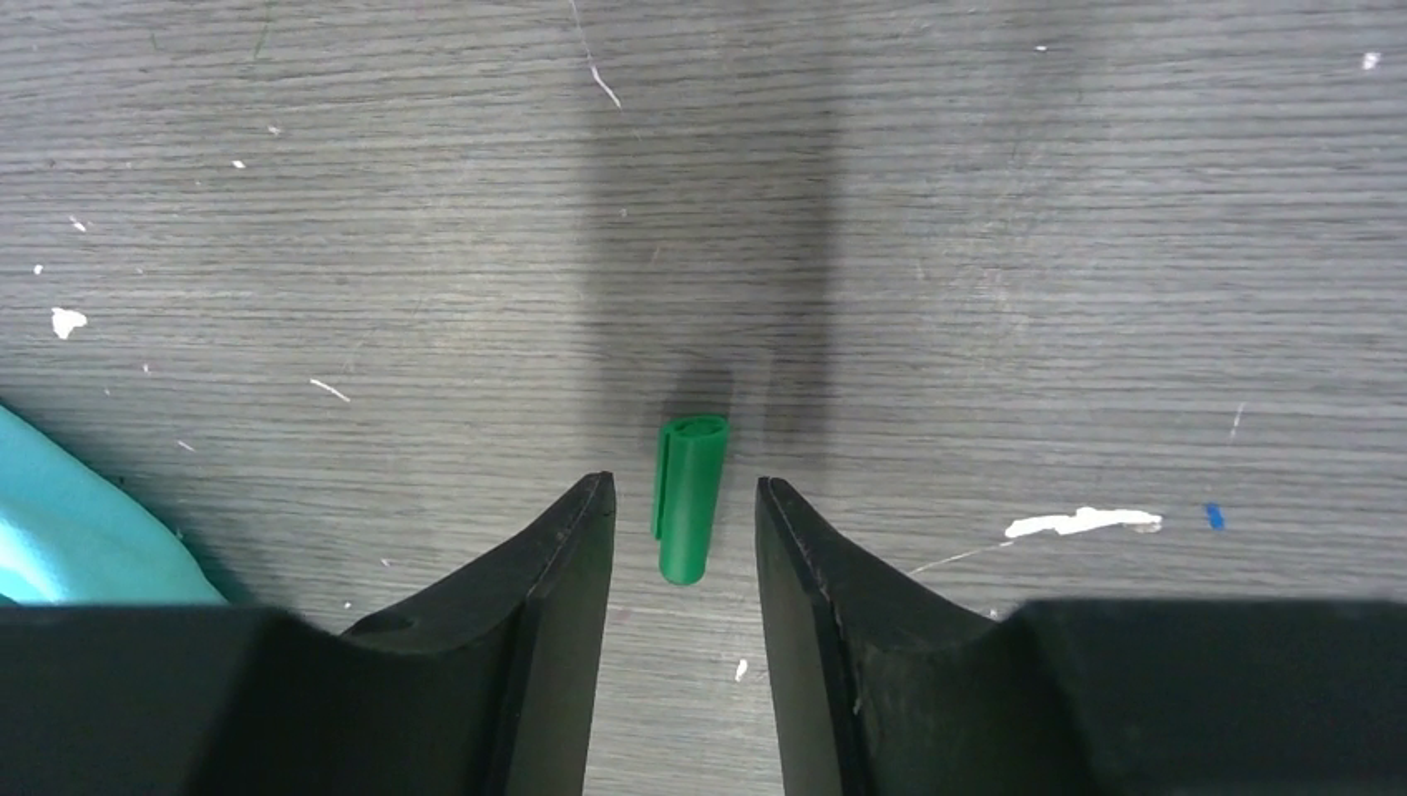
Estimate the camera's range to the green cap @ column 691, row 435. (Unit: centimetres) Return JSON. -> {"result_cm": 14.8}
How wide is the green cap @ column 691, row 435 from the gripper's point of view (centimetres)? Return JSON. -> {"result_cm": 1.3}
